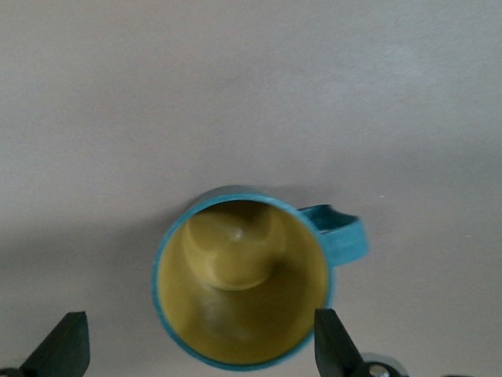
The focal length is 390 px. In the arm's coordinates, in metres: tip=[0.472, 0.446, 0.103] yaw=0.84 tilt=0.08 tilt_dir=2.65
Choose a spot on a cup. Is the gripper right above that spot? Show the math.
Cup: at (246, 262)
Going straight down, the gripper lands at: (212, 261)
Gap right in the image ≈ 0.022 m
Gap up in the image ≈ 0.000 m
Image right, in the arm's axes = (cos(yaw), sin(yaw)) = (cos(0.84), sin(0.84)) = (0.667, 0.745)
Image up, in the arm's axes = (-sin(yaw), cos(yaw)) = (-0.745, 0.667)
Move = gap right · image right + gap up · image up = 0.022 · (0.667, 0.745) + 0.000 · (-0.745, 0.667) = (0.015, 0.016) m
New position = tip + move = (0.472, 0.446) + (0.015, 0.016) = (0.487, 0.462) m
Length of the move = √(0.015² + 0.016²) = 0.022 m
Lined up (within 0.02 m)? 0.022 ≥ 0.02, so no
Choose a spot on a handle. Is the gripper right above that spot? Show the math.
Handle: at (342, 234)
Going straight down, the gripper lands at: (212, 261)
Gap right in the image ≈ 0.067 m
Gap up in the image ≈ 0.030 m
Image right, in the arm's axes = (cos(yaw), sin(yaw)) = (cos(0.84), sin(0.84)) = (0.667, 0.745)
Image up, in the arm's axes = (-sin(yaw), cos(yaw)) = (-0.745, 0.667)
Move = gap right · image right + gap up · image up = 0.067 · (0.667, 0.745) + 0.030 · (-0.745, 0.667) = (0.022, 0.070) m
New position = tip + move = (0.472, 0.446) + (0.022, 0.070) = (0.494, 0.516) m
Length of the move = √(0.022² + 0.070²) = 0.073 m
Lined up (within 0.02 m)? 0.073 ≥ 0.02, so no
